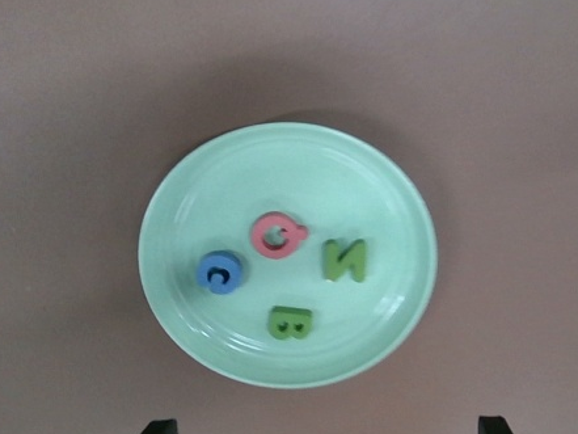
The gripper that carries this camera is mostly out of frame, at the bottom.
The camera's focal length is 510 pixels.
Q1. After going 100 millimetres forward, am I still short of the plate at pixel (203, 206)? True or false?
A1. True

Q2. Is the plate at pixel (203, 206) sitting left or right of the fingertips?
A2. Left for the plate at pixel (203, 206).

